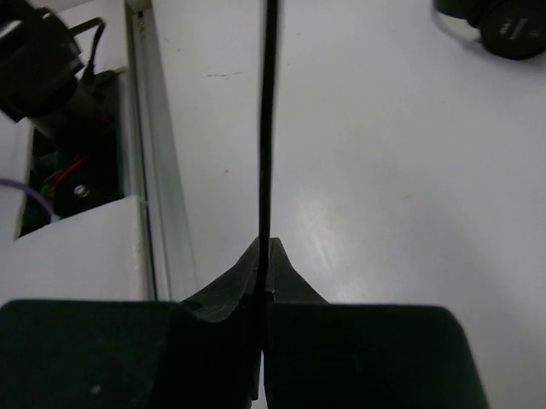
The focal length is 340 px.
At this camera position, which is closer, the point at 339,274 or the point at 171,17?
the point at 339,274

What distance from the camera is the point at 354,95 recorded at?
0.34m

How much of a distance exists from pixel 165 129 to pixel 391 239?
27.3 cm

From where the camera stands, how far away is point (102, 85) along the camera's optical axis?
1.357 feet

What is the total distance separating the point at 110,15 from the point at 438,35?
45.3 centimetres

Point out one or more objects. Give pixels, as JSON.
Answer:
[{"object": "long thin black cable", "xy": [269, 128]}]

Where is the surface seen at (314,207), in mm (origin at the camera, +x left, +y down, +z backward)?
(-29, 5, -285)

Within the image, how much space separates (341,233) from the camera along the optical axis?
0.27 m

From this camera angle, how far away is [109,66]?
0.43 metres

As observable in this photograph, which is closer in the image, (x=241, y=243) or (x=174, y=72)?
(x=241, y=243)

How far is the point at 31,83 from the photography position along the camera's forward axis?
269mm

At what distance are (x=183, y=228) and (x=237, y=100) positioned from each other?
0.507 feet

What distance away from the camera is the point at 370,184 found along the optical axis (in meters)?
0.29

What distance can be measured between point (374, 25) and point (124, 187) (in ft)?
1.09

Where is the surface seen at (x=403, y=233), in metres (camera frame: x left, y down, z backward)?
(-0.095, 0.025, -0.260)

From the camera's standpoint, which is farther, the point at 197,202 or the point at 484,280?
the point at 197,202

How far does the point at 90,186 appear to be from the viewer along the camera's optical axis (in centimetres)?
33.1

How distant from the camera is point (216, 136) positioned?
13.57 inches
